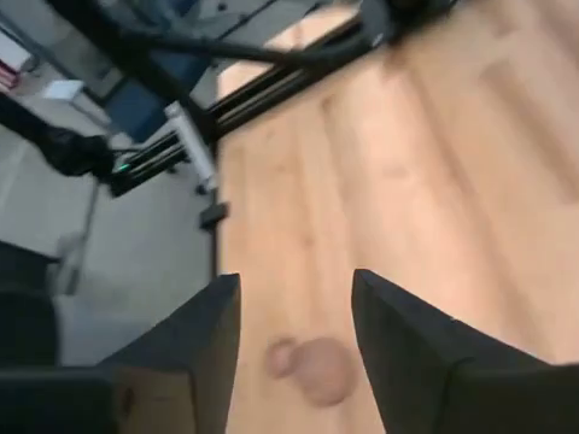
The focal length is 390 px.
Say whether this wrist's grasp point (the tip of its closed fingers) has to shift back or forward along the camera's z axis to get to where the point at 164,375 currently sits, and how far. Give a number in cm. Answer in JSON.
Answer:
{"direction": "back", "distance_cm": 6.5}

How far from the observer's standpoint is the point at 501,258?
1.227 ft

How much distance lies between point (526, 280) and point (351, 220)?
0.19 metres

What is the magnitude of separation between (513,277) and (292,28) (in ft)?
1.92

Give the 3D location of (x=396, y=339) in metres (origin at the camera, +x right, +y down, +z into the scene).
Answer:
(0.022, 0.025, 0.081)

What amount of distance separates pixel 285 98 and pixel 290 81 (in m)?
0.03

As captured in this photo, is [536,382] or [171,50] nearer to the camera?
[536,382]

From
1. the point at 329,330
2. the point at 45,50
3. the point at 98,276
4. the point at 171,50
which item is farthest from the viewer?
the point at 98,276

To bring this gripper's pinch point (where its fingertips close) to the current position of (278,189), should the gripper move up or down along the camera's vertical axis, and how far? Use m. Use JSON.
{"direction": "up", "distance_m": 0.058}

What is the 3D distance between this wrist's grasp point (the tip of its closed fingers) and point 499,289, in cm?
31.7

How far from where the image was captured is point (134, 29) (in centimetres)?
52.2

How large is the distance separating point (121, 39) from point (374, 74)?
0.36m

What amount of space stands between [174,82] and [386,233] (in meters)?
0.40

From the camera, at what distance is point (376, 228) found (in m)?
0.46

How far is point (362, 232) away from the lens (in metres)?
0.46

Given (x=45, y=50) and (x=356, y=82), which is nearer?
(x=356, y=82)

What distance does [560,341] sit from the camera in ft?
1.06

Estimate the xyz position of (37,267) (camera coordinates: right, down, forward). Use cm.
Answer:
(-153.4, 30.5, 227.2)

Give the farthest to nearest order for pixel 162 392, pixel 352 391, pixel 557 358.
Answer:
pixel 352 391
pixel 557 358
pixel 162 392

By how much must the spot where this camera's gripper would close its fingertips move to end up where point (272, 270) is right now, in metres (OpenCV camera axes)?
(-0.027, 0.050, 0.396)

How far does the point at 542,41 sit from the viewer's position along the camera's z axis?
45.2 cm

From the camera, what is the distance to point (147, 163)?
30.07 inches

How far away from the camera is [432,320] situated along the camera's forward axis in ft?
0.25

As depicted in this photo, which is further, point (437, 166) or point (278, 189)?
point (278, 189)

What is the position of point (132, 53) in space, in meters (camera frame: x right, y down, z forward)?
(-0.224, -0.233, 0.541)

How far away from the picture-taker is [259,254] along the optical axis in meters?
0.53

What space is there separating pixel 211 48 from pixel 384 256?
0.38 meters
